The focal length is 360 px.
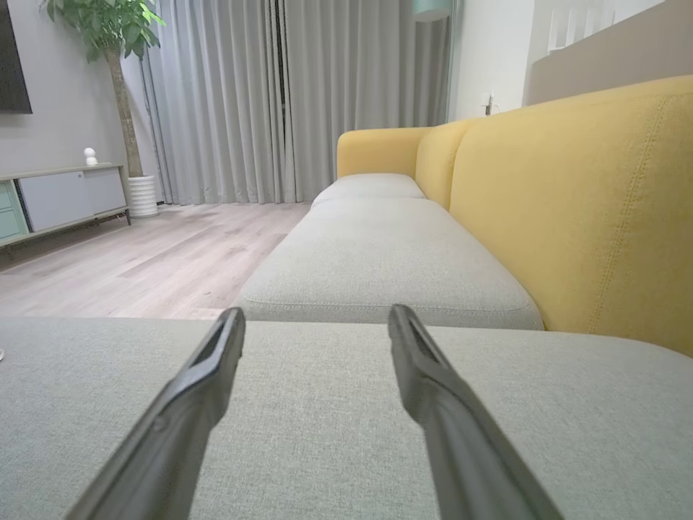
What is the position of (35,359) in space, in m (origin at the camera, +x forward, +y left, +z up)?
(0.359, 0.354, -0.112)

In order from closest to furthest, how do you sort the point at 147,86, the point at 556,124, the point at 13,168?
the point at 556,124 < the point at 13,168 < the point at 147,86

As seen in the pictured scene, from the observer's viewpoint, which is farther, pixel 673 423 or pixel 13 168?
pixel 13 168

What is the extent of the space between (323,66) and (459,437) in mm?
3811

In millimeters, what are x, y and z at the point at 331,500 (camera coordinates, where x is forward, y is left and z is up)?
(213, 9, -153)

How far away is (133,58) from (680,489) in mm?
4414

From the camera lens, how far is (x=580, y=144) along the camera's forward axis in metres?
0.614

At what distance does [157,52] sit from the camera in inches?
135.10

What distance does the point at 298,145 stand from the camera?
3620 mm

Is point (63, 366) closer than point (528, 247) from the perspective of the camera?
Yes

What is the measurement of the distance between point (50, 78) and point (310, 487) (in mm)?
3404

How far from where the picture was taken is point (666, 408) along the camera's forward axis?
12.49 inches

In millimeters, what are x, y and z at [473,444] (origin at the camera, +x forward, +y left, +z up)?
(64, -23, -33)

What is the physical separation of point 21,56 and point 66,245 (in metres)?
1.288

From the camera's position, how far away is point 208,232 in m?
2.531

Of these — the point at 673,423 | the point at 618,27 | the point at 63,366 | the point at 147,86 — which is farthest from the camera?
the point at 147,86

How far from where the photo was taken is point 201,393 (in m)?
0.074

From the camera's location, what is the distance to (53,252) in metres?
2.087

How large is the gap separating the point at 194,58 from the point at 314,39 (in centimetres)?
117.8

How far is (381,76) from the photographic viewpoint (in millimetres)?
3400

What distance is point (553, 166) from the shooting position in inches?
27.28

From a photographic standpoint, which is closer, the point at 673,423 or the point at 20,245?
the point at 673,423

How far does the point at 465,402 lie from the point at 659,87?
0.666 metres
